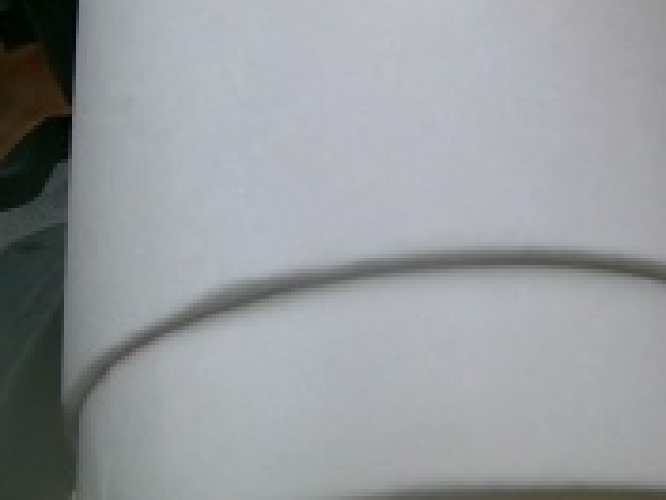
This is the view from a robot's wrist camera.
(1) How much distance separates the camera from pixel column 501, row 274?
A) 3.3 cm
B) 2.0 cm
C) 1.2 cm
D) 5.5 cm
Solution: D) 5.5 cm
(2) Kindly provide the distance between pixel column 418, row 467 and pixel column 577, row 20.
A) 5.3 cm
B) 3.7 cm
Solution: B) 3.7 cm
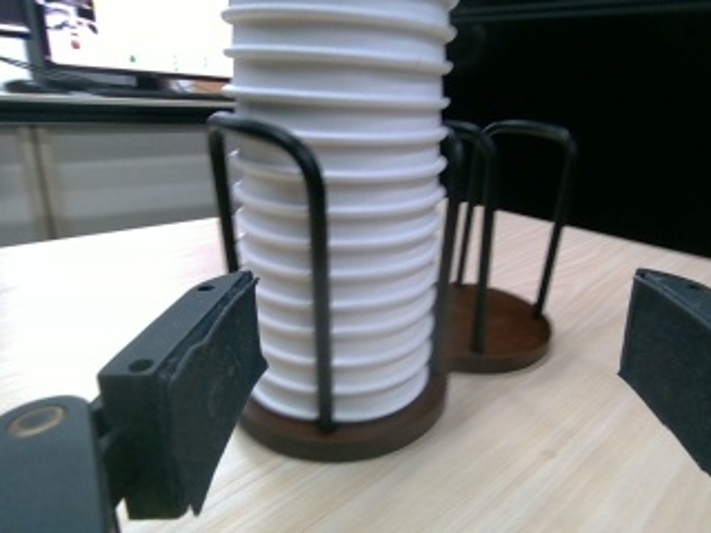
(3) How much distance separates the camera from pixel column 521, row 445?
A) 20.4 cm
B) 8.5 cm
C) 31.6 cm
D) 13.1 cm
Solution: A) 20.4 cm
(4) Kindly provide the distance between pixel column 418, row 374 and pixel column 65, row 200.
A) 39.5 cm
B) 74.3 cm
C) 139.7 cm
Solution: C) 139.7 cm
